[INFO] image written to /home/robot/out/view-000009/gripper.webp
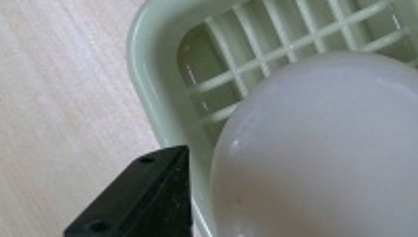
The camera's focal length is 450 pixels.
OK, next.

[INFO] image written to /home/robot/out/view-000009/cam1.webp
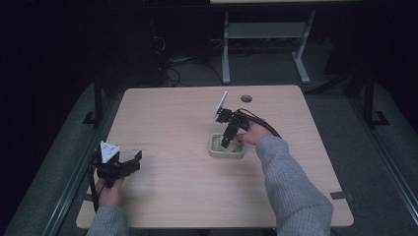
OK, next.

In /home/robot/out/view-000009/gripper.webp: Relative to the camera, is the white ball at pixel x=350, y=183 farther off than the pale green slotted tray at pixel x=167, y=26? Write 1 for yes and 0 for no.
0
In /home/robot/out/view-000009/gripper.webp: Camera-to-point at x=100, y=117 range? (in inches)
6.6
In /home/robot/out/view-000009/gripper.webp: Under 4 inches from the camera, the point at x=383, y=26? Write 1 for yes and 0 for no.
0
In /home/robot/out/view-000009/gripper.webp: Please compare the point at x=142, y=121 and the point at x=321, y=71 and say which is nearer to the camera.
point at x=321, y=71
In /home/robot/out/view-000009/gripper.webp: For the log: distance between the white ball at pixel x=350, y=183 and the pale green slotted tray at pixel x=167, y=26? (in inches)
2.7
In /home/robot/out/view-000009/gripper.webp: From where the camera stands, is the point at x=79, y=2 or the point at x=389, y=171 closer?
point at x=389, y=171
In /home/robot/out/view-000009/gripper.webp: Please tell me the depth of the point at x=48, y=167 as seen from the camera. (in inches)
6.9
